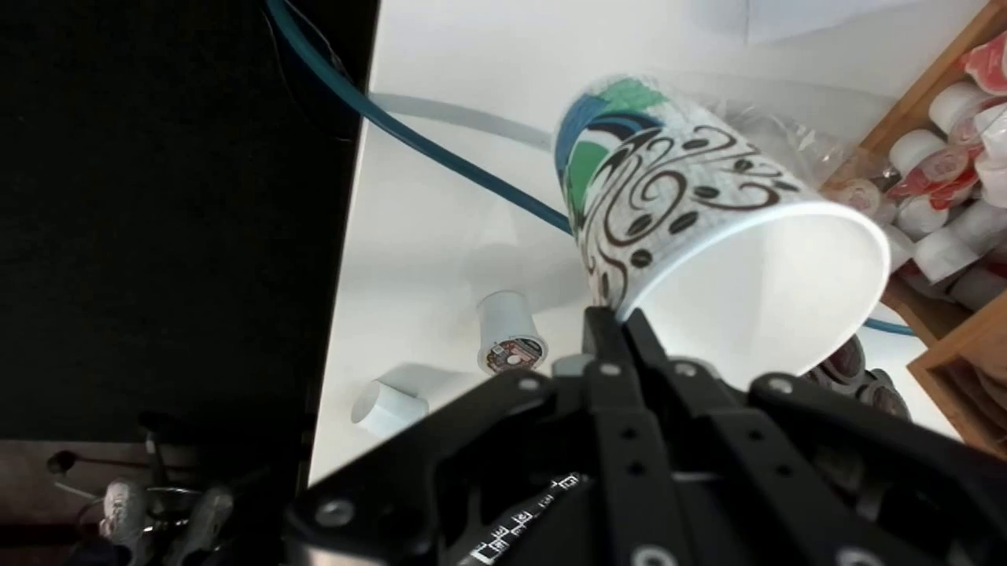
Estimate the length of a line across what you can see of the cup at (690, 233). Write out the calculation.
Actual span ≈ 12.5 cm
Opposite edges: (554, 142), (846, 338)
Span in pixels = sqrt((846 - 554)^2 + (338 - 142)^2) = 352 px
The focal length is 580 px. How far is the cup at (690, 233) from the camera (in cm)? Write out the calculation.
Distance = focal length * actual span / span in pixels = 580 * 12.5 / 352 = 20.6 cm
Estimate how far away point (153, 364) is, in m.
1.67
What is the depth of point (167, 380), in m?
1.73
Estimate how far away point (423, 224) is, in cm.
37.0
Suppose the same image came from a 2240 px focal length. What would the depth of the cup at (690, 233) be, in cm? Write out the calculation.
Distance = focal length * actual span / span in pixels = 2240 * 12.5 / 352 = 79.5 cm
